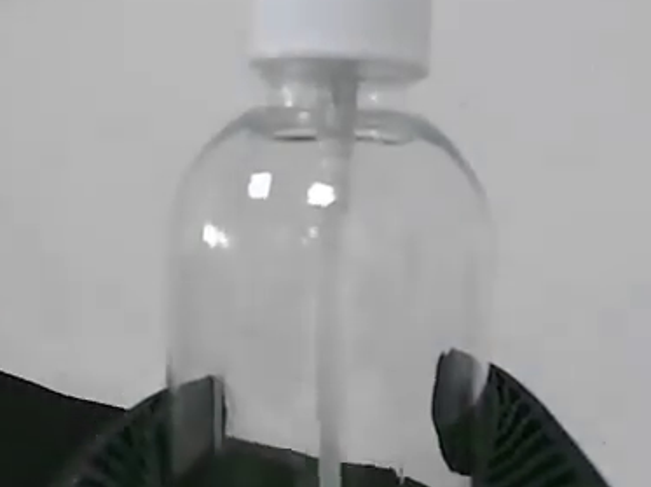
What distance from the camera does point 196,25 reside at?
0.36 metres

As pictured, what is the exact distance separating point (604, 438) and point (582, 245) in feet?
0.23

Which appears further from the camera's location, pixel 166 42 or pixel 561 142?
pixel 166 42

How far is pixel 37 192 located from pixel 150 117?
86 mm

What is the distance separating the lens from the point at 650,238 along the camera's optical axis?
0.26 metres

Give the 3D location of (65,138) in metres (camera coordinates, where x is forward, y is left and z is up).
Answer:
(0.404, 0.130, 0.052)

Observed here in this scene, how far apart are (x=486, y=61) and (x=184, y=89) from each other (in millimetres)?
145

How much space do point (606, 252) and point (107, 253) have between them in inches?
9.47

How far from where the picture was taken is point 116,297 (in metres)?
0.40

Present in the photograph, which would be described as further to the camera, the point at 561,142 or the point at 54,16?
the point at 54,16

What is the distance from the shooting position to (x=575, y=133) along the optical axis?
27.4cm

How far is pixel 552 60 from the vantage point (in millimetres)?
276

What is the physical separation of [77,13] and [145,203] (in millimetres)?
101

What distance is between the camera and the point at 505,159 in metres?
0.29

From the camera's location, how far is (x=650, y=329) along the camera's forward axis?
0.874ft

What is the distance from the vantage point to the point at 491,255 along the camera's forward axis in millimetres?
292

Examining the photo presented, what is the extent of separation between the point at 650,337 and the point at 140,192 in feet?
0.78

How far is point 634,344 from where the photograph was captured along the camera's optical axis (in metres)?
0.27

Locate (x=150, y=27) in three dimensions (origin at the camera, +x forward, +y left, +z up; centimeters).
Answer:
(37.0, 8.0, 10.0)

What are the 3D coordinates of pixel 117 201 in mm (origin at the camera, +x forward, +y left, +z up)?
(389, 100, 20)
